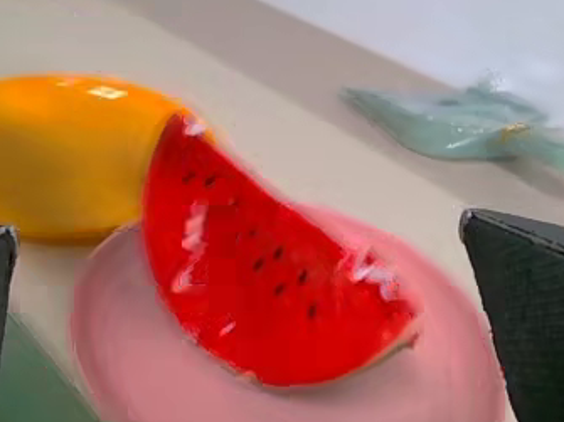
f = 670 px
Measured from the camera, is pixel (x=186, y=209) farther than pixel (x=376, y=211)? Nope
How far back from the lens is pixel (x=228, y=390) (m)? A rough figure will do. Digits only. 0.30
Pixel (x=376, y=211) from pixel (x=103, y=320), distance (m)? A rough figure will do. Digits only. 0.23
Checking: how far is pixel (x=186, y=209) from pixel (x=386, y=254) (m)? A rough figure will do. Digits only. 0.14
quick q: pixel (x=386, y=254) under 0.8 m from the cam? Yep
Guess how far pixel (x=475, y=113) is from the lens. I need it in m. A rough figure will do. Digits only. 0.65
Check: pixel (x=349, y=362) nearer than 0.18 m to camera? Nope
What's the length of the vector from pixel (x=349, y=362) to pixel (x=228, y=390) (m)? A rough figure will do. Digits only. 0.06
